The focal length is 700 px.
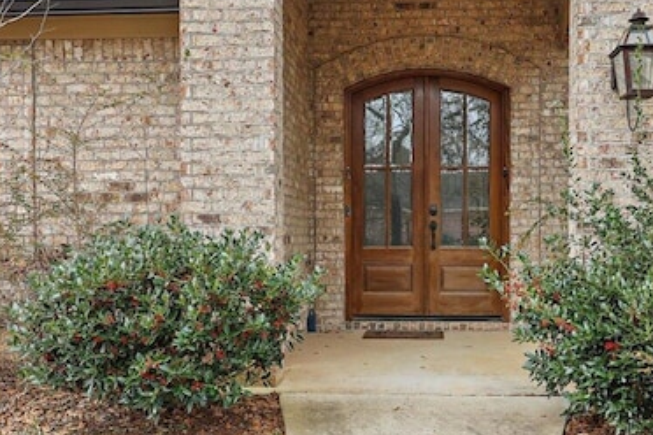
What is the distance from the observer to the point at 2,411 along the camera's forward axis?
14.7 ft

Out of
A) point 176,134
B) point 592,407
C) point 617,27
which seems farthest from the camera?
point 176,134

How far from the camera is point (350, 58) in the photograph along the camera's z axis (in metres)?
6.78

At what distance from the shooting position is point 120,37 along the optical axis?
641 cm

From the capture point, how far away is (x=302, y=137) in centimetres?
654

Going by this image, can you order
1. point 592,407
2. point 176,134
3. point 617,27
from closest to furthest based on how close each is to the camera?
point 592,407 < point 617,27 < point 176,134

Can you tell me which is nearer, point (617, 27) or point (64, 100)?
point (617, 27)

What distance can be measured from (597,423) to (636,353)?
789 millimetres

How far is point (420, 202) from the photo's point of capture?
6819 mm

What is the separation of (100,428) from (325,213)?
128 inches

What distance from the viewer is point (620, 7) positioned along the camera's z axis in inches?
184

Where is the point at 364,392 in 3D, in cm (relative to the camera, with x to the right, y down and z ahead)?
(24, 111, 440)

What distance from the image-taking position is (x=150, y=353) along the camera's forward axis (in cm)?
363

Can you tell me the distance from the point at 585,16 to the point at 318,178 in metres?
2.95

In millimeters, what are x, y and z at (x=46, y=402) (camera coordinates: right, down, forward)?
(-1780, 1191, 4624)

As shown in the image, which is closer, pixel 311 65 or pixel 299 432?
pixel 299 432

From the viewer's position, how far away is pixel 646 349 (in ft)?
10.8

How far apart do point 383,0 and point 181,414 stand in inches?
172

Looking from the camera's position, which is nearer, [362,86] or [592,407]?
[592,407]

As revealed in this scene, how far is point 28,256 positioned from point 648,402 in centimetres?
498

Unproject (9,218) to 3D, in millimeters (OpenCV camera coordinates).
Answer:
(-2731, 19, 6403)

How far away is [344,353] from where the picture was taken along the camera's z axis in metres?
5.55

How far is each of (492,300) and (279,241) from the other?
263 cm
